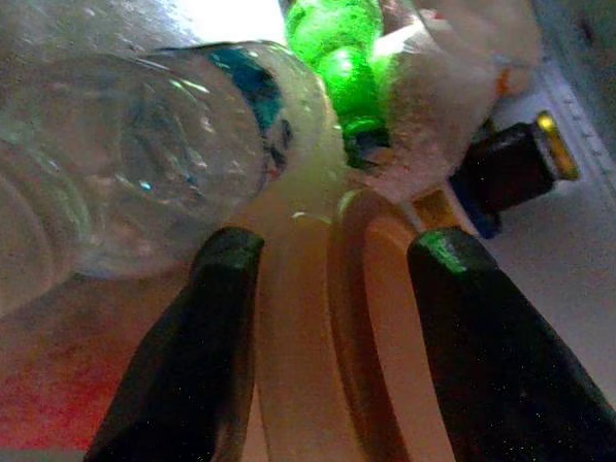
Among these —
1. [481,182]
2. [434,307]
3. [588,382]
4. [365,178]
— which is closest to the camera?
[588,382]

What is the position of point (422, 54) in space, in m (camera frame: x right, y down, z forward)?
(0.077, -0.119, 0.280)

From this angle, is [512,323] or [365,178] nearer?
[512,323]

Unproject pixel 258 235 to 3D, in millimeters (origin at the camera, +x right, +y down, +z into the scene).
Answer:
(-11, 1, 93)

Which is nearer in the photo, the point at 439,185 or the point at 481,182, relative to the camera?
the point at 439,185

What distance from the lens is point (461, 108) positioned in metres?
0.30

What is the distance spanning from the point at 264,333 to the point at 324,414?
0.070ft

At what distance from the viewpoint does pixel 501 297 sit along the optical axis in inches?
2.72

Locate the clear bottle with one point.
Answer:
(151, 160)

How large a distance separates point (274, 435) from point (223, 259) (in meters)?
0.04

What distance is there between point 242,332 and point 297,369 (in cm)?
2.1

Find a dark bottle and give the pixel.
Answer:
[511,168]

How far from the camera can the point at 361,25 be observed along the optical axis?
271 millimetres

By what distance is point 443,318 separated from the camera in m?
0.08

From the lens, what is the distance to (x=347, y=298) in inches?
3.62

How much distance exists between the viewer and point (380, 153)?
25.3cm

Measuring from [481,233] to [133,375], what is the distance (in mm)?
376

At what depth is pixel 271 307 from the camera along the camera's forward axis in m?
0.09

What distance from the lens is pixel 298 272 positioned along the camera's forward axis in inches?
3.77
